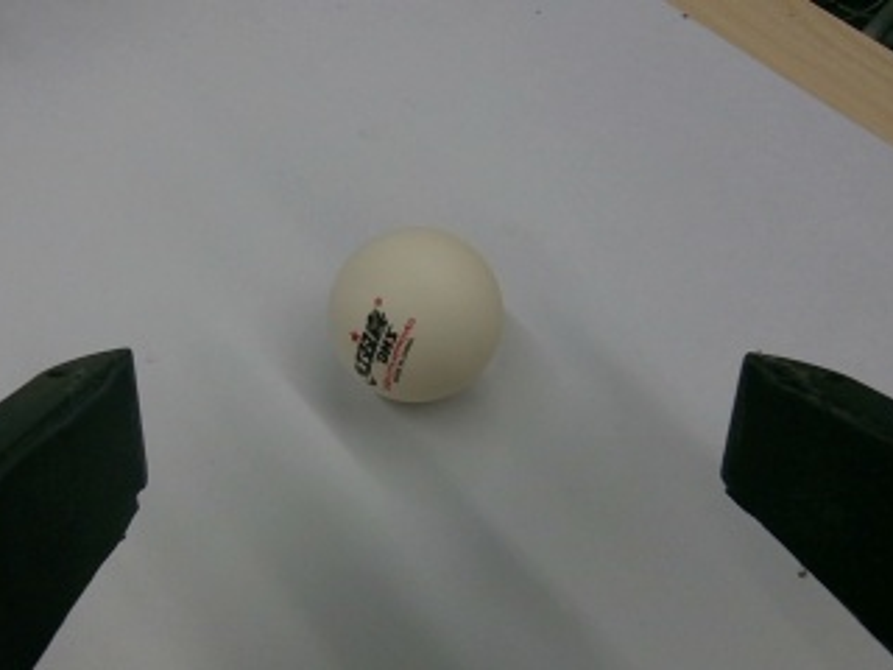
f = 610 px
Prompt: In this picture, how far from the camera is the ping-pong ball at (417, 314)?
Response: 122 millimeters

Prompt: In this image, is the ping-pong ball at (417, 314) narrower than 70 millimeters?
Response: Yes

